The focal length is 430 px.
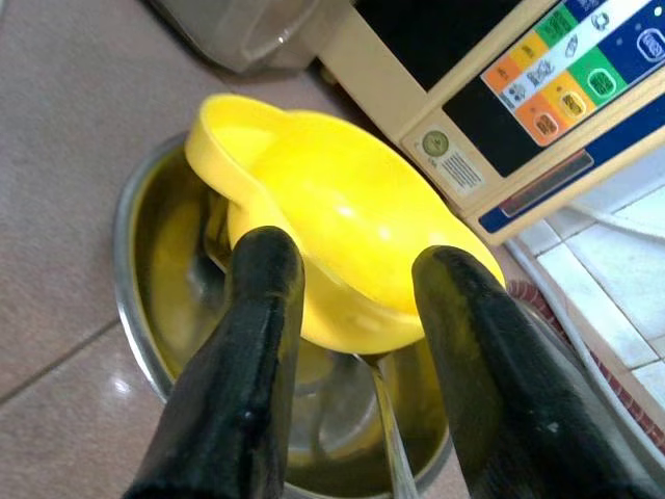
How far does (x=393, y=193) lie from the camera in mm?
221

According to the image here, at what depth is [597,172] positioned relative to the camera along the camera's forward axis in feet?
0.944

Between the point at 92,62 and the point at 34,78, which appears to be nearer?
the point at 34,78

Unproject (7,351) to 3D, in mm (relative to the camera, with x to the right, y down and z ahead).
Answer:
(-90, 28, 114)

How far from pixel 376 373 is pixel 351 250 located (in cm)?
6.6

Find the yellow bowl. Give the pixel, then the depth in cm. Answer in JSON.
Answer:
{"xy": [343, 229], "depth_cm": 22.6}

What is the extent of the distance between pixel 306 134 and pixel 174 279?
8.6cm

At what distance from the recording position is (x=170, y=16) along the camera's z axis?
0.230 meters

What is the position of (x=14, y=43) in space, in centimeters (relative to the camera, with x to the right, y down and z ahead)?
(-13.0, -8.3, 16.9)

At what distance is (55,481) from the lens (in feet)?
0.350

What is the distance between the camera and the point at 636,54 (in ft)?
0.814

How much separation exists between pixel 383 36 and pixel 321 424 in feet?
0.834

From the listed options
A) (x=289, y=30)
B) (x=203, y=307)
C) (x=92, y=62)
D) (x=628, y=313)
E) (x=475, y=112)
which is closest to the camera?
(x=203, y=307)

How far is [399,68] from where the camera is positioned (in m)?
0.295

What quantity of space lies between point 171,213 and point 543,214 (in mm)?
271

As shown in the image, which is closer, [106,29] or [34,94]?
[34,94]

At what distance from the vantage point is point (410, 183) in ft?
0.715

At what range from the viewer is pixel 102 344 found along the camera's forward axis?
130 mm
